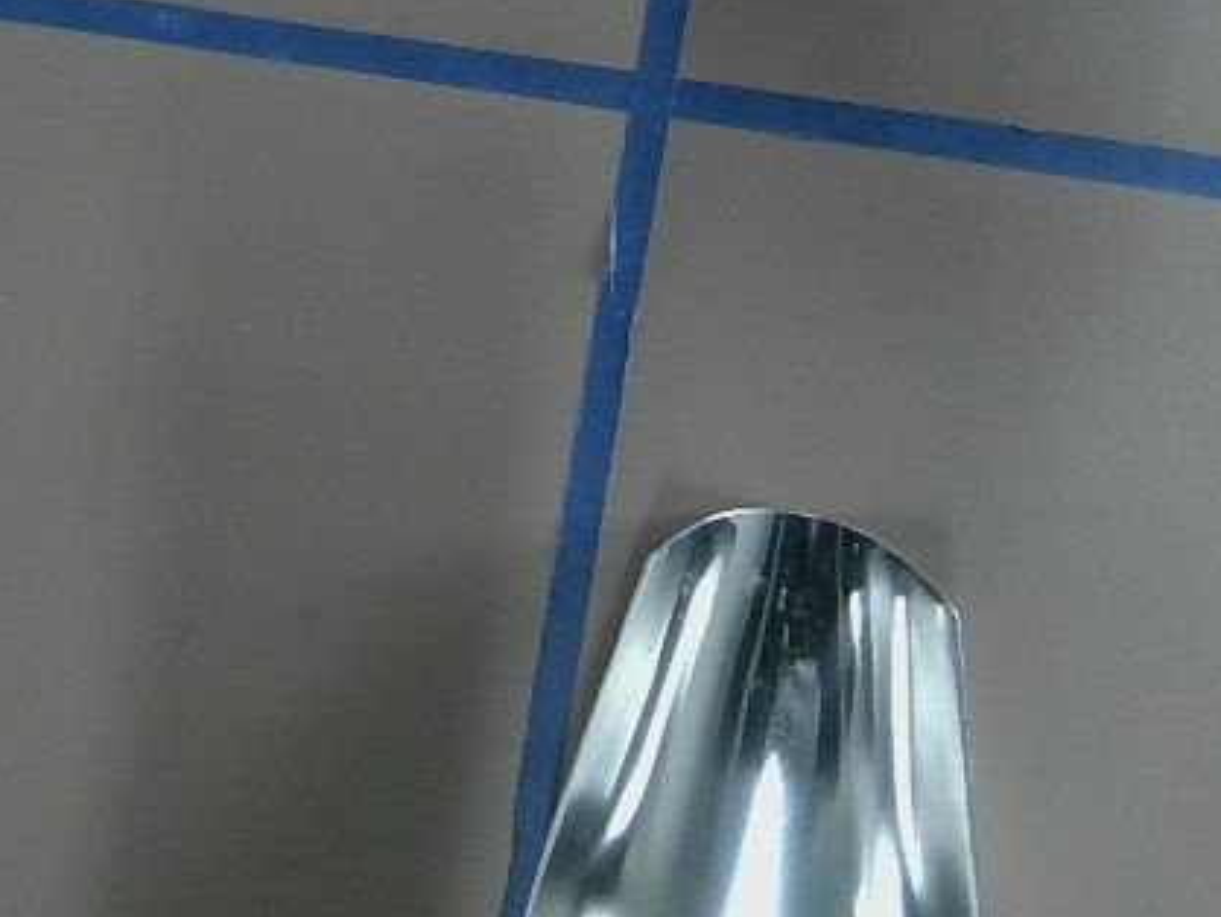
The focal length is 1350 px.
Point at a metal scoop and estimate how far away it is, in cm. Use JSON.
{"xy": [760, 860], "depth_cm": 30.0}
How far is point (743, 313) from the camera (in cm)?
32.5
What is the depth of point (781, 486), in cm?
32.5
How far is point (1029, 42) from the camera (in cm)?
32.1
